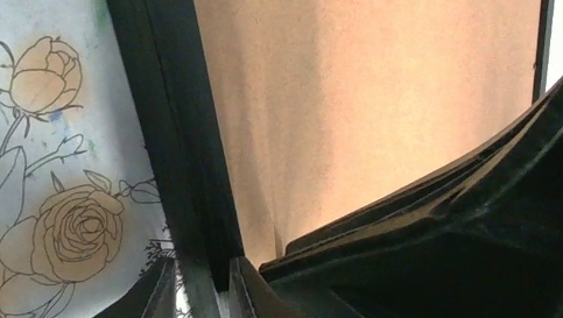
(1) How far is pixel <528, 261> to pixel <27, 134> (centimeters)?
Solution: 10.5cm
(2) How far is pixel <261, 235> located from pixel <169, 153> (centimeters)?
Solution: Estimated: 5.0cm.
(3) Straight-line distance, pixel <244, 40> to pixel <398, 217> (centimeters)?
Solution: They're about 6.6cm apart.
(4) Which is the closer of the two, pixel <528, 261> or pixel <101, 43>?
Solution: Pixel <528, 261> is closer to the camera.
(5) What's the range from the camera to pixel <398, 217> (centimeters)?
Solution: 13.3cm, roughly.
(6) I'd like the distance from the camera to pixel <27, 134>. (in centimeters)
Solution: Pixel <27, 134> sits about 10.8cm away.
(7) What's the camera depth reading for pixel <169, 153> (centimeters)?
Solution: About 13.3cm.
